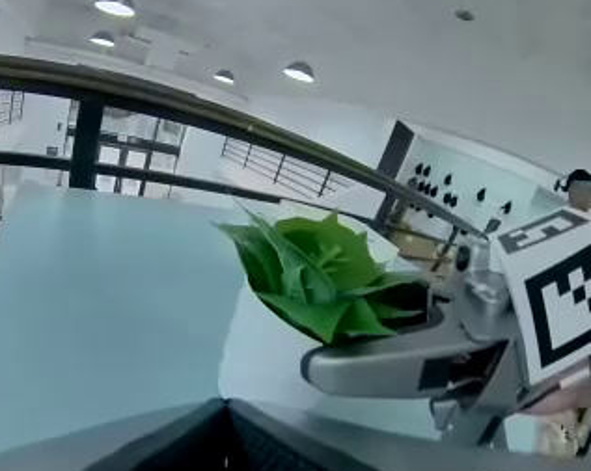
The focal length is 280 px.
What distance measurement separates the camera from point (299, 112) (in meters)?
6.590

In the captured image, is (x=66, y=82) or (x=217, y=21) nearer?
(x=66, y=82)

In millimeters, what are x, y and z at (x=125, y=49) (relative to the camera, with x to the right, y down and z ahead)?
(-3607, -4488, 5143)

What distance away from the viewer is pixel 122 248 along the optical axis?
0.351 meters

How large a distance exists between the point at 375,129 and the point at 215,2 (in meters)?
3.827

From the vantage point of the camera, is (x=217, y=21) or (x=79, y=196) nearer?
(x=79, y=196)

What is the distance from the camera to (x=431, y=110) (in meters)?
4.215

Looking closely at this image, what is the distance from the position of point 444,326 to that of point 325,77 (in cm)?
632.5

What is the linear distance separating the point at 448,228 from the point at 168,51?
6835 mm

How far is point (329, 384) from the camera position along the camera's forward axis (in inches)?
5.75

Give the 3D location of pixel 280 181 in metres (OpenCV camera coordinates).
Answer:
(-0.328, -1.280, 6.686)

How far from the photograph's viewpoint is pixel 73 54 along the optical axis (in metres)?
4.634

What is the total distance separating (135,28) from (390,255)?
709.6cm

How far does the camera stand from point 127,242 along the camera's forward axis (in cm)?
37.3

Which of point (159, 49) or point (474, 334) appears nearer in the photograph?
point (474, 334)

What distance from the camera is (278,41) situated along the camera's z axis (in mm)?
5464

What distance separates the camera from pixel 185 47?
564.5 centimetres
